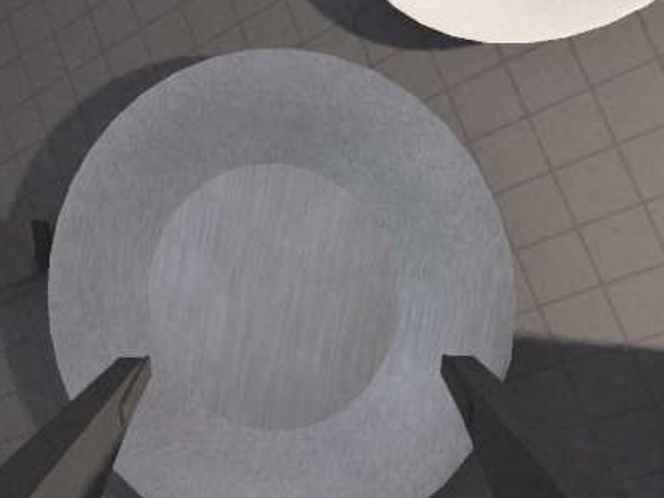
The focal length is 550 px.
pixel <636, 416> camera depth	24.4 centimetres.
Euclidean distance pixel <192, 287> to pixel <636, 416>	22.0 centimetres.
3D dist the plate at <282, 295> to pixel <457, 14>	15.4 centimetres.
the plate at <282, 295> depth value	28.1 centimetres.
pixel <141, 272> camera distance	30.1 centimetres.
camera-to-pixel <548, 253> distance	25.4 centimetres.
